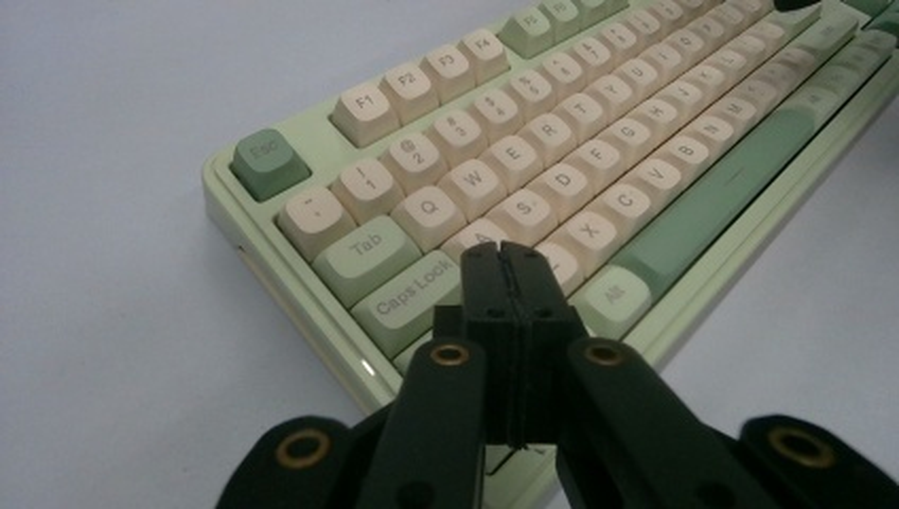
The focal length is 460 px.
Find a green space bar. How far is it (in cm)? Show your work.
Location: (673, 240)
Edges: (699, 180), (734, 215)
Apparent size = √((734 − 699)² + (215 − 180)²) = 49 px
Actual size ≈ 1.6 cm
Depth = focal length × actual size / apparent size = 460 × 1.6 / 49 = 15.0 cm
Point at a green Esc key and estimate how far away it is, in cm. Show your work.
Location: (270, 168)
Edges: (245, 139), (284, 187)
Apparent size = √((284 − 245)² + (187 − 139)²) = 62 px
Actual size ≈ 1.8 cm
Depth = focal length × actual size / apparent size = 460 × 1.8 / 62 = 13.4 cm
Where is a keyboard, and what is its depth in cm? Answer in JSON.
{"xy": [615, 132], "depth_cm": 16.8}
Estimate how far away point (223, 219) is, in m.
0.151
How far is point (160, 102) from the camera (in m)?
0.209
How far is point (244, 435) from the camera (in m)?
0.131
